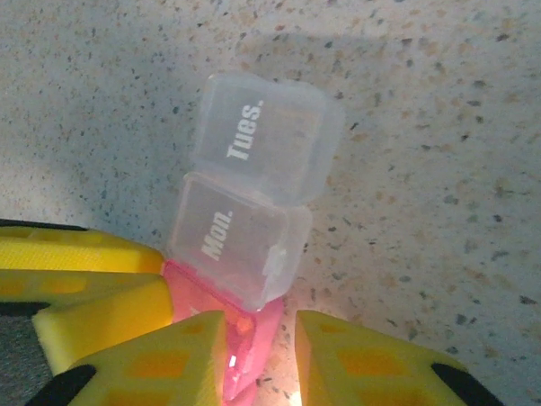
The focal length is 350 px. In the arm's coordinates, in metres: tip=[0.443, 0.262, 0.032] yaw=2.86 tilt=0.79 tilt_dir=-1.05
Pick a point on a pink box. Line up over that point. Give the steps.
Pink box: at (252, 330)
Where the gripper would land: (260, 328)
Error right in the image ≈ -0.003 m
Error up in the image ≈ -0.001 m
Image right, in the arm's axes = (cos(yaw), sin(yaw)) = (cos(2.86), sin(2.86)) = (-0.961, 0.278)
Image up, in the arm's axes = (-sin(yaw), cos(yaw)) = (-0.278, -0.961)
Move = error right × image right + error up × image up = -0.003 × (-0.961, 0.278) + (-0.001) × (-0.278, -0.961) = (0.003, 0.000) m
Goal = tip + move = (0.443, 0.262) + (0.003, 0.000) = (0.446, 0.262) m
Distance to move = √(0.003² + 0.000²) = 0.003 m
Lined up already (within 0.02 m)? 0.003 < 0.02, so yes
